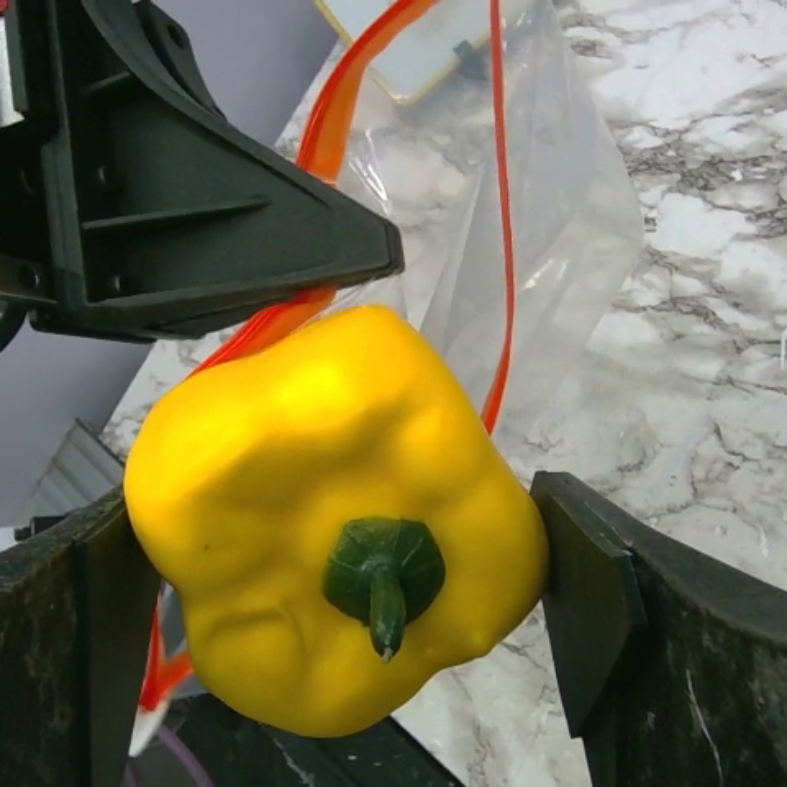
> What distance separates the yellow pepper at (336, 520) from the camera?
11.6 cm
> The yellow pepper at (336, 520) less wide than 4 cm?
no
